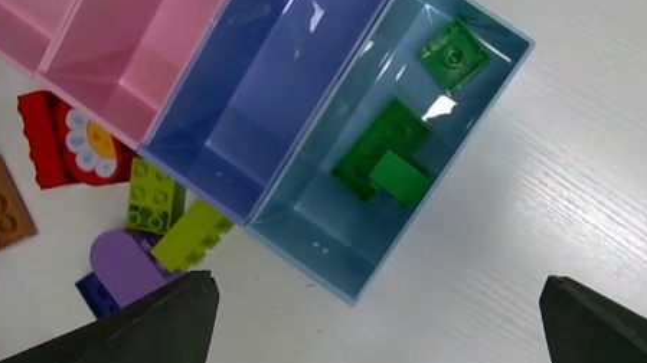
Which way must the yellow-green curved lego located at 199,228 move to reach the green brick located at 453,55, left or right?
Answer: right
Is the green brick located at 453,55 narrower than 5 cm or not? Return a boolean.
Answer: True
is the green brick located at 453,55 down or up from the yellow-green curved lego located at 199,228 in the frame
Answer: up
